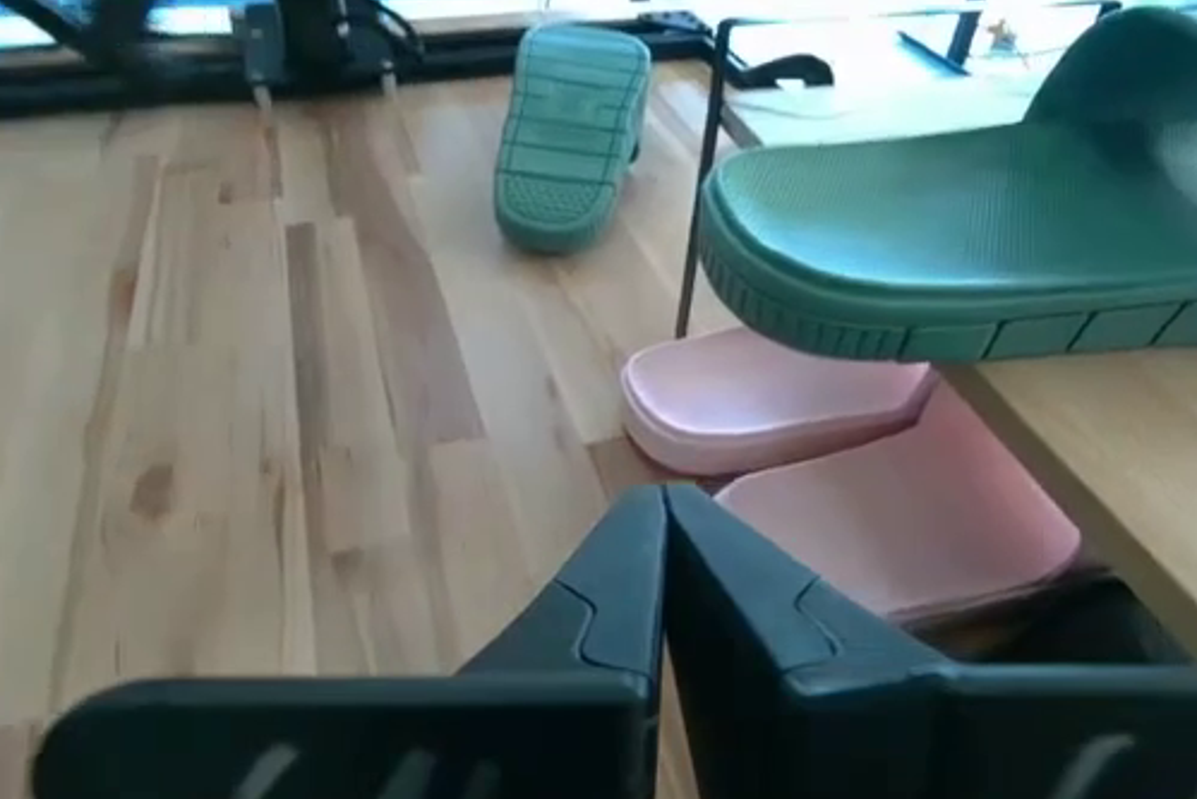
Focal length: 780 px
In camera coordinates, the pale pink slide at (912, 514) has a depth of 32.4 cm.
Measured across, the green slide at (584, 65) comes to 8.5 cm.
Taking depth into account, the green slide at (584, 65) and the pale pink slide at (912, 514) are 35.4 cm apart.
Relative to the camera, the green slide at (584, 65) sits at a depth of 51.2 cm.
